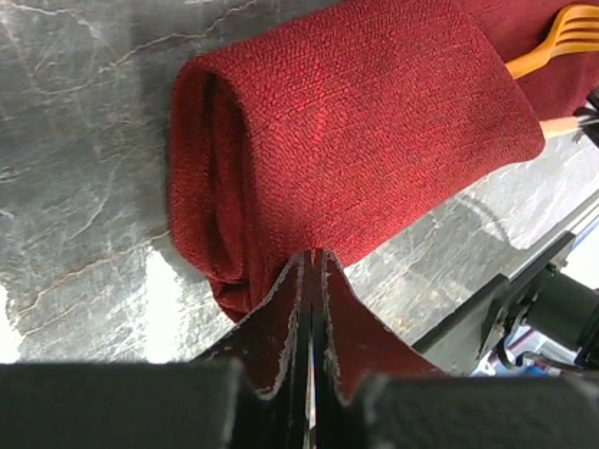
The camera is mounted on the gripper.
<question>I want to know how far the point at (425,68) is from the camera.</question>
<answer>15.1 cm.</answer>
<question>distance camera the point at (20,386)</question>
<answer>3.5 cm.</answer>
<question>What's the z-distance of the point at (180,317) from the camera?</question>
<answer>17.1 cm.</answer>
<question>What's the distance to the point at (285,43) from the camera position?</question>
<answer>12.4 cm.</answer>
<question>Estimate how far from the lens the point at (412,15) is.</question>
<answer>14.5 cm.</answer>
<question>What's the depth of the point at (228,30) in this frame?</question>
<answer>13.1 cm.</answer>
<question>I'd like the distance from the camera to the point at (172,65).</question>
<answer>12.4 cm.</answer>
